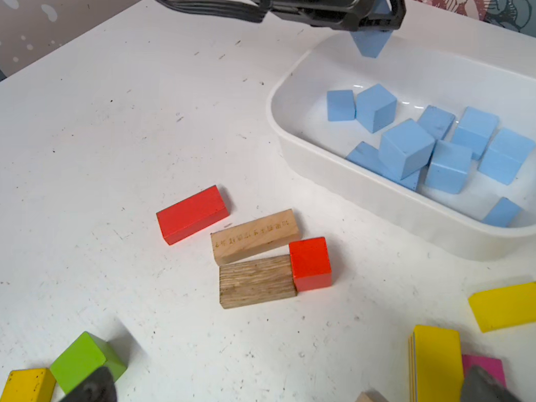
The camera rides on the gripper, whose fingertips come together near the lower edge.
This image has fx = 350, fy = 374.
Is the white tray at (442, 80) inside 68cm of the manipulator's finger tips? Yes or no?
Yes.

